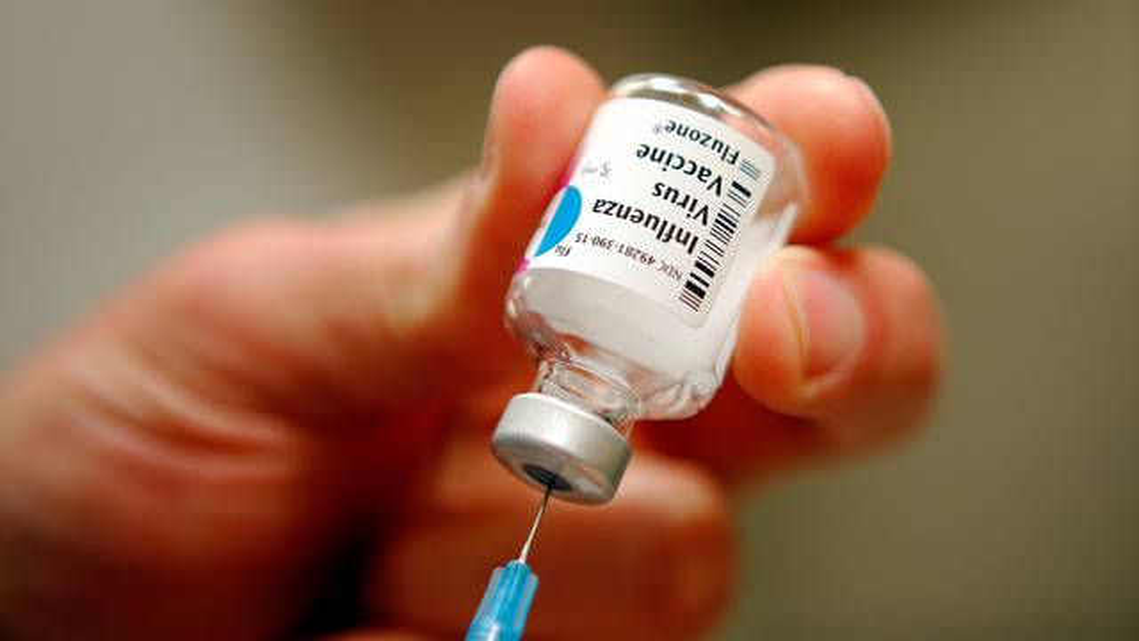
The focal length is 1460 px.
Estimate the distance from the camera to the syringe needle at [536, 522].
A) 0.09 meters
B) 0.15 meters
C) 0.05 meters
D) 0.27 meters
B
Do you know how wide the vaccine vial at [641, 278] is?
A) 0.02 meters
B) 0.01 meters
C) 0.04 meters
A
Looking at this picture, how long is the vaccine vial at [641, 278]?
A) 0.04 meters
B) 0.02 meters
C) 0.08 meters
A
What's the spatial distance between the vaccine vial at [641, 278] and the syringe needle at [536, 522]?
A) 0.08 meters
B) 0.03 meters
C) 0.05 meters
D) 0.12 meters
B
